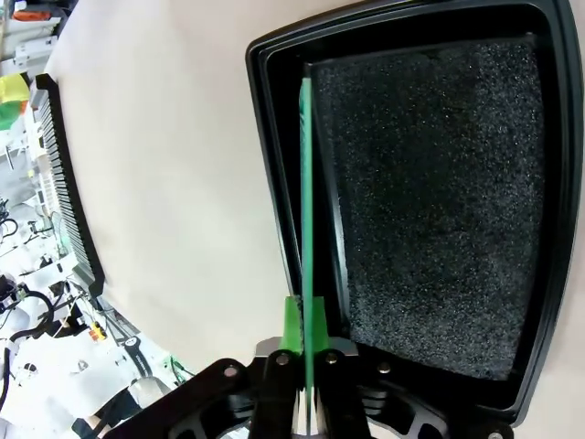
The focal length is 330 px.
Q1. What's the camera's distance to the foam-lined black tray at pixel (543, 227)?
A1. 10.1 cm

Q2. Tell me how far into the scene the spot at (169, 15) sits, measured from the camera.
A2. 20.8 cm

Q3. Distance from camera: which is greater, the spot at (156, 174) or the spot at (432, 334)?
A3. the spot at (156, 174)

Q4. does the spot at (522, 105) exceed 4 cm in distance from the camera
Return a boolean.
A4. true

